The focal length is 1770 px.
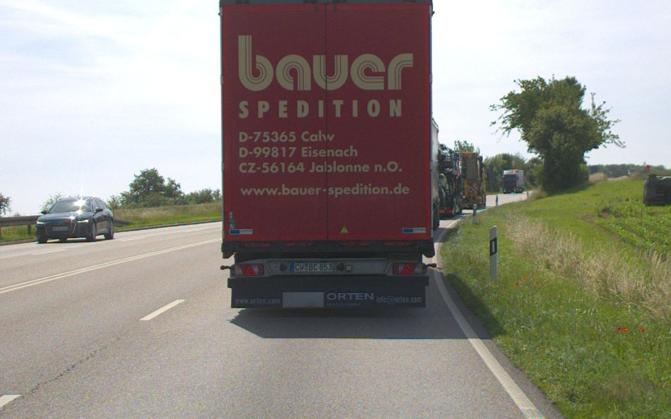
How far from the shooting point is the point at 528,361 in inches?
623

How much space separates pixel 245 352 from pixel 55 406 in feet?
15.0

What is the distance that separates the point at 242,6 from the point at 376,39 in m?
1.62

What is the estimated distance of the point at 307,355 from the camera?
54.3 ft

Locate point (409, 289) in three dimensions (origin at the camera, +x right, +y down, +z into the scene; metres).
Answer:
(0.87, 0.95, 20.92)

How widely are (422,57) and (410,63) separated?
0.15 metres

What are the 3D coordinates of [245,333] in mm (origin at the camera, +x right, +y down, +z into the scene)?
(-977, 1339, 19199)

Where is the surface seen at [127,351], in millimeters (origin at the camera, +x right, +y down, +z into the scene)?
(-2005, 1362, 17010)

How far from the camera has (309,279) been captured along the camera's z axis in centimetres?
2332

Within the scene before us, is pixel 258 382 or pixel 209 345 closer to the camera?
pixel 258 382

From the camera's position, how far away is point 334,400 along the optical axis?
12.7 meters

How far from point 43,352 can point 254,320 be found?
4.36 metres

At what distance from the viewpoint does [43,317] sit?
21578 millimetres

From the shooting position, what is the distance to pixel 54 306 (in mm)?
23698

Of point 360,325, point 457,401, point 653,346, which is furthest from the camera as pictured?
point 360,325

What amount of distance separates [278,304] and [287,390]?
290 inches

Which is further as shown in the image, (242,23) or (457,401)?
(242,23)

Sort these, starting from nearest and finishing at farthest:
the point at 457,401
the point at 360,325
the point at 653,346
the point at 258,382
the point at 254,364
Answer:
the point at 457,401
the point at 258,382
the point at 254,364
the point at 653,346
the point at 360,325

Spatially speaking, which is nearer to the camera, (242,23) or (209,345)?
(209,345)

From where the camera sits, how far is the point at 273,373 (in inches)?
584

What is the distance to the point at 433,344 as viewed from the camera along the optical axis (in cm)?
1791

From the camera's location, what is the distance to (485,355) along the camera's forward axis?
16521 mm

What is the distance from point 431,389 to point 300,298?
736 cm
